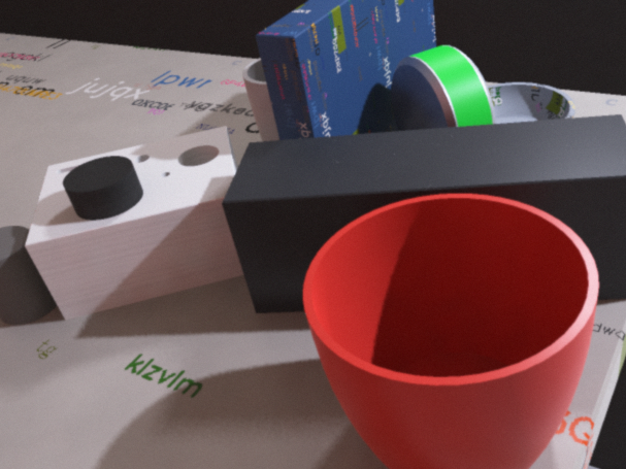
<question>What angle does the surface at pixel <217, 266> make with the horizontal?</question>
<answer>90°</answer>
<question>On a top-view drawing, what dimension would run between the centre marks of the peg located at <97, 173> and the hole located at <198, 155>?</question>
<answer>6 cm</answer>
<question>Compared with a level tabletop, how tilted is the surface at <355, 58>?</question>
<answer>90°</answer>
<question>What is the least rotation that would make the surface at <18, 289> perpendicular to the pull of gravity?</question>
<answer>90°</answer>
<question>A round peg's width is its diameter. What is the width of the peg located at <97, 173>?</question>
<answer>4 cm</answer>
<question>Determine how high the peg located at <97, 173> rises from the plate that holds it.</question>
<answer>2 cm</answer>
